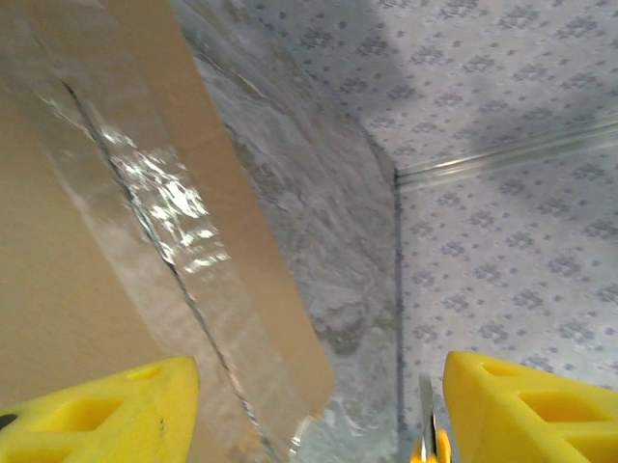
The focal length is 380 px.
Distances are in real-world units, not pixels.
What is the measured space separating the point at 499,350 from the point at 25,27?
77.3 centimetres

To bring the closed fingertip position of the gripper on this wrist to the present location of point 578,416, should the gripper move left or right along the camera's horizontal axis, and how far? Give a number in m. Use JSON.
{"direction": "right", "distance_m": 0.046}

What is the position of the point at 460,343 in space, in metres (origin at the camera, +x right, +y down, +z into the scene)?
(0.285, 0.218, 0.735)

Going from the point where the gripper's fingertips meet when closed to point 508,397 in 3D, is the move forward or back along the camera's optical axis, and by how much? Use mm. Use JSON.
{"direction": "back", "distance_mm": 27}

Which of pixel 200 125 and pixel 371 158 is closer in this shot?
pixel 200 125

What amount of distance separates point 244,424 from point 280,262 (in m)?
0.082

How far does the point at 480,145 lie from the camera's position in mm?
795

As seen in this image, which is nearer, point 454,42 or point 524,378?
point 524,378

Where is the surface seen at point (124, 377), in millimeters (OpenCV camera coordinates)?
(-39, 30, 78)

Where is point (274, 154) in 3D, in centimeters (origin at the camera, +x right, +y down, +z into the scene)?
(-5.1, -10.1, 49.6)

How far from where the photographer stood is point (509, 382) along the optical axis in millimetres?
71

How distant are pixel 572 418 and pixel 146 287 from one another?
13.3 cm

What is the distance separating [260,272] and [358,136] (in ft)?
1.903

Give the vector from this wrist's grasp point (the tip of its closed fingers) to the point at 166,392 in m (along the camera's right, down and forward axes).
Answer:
(-0.031, -0.003, -0.017)

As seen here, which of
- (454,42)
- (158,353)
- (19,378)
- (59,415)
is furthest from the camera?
(454,42)

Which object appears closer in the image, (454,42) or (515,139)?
(454,42)

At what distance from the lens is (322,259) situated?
21.75 inches

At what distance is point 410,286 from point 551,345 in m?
0.281

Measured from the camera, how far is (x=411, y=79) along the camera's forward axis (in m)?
0.637

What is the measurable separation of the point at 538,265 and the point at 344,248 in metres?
0.385

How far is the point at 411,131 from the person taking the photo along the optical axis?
770mm

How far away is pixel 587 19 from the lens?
1.693 ft

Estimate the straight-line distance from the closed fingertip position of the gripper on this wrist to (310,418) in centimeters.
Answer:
13.2

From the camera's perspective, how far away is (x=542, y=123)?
0.720 m

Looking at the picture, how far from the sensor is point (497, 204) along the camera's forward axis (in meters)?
0.782

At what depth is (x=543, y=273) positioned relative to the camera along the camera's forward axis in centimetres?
69.4

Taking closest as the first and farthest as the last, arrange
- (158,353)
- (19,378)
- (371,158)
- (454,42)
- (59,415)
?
(59,415) → (19,378) → (158,353) → (454,42) → (371,158)
